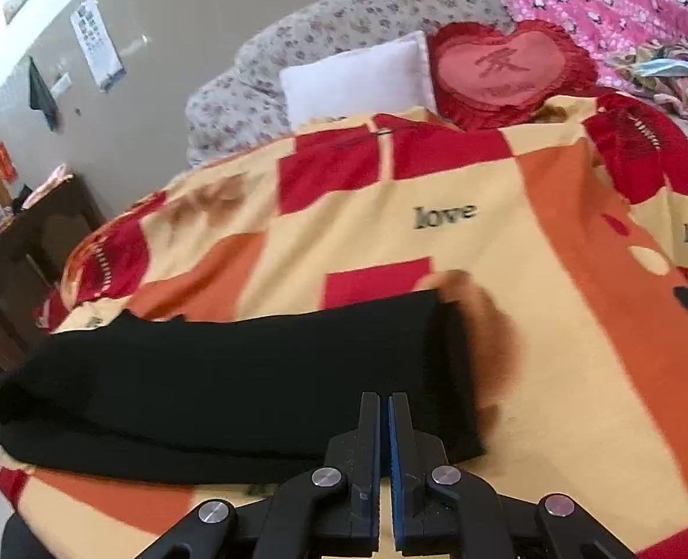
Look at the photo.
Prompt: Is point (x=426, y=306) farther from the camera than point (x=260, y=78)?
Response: No

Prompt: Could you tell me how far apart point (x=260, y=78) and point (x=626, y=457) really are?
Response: ~116.2 cm

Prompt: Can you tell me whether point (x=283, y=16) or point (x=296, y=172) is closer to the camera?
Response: Point (x=296, y=172)

